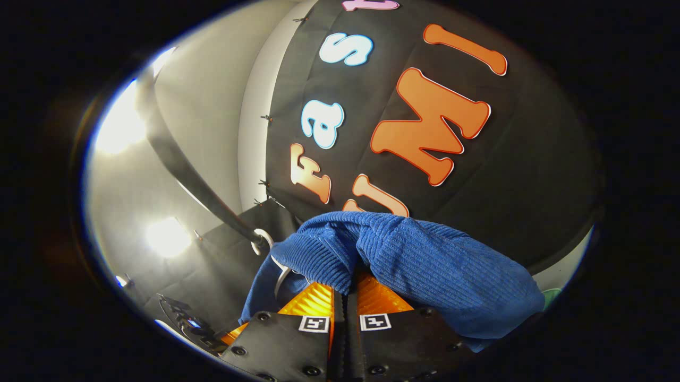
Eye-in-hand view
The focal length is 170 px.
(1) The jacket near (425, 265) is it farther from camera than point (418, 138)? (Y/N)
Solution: N
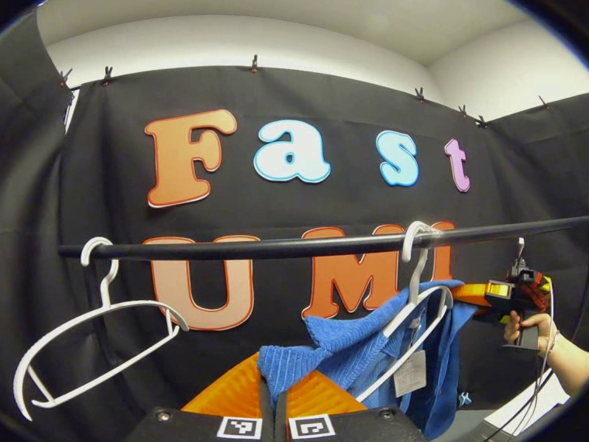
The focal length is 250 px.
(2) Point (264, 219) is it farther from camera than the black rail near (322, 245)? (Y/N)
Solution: Y
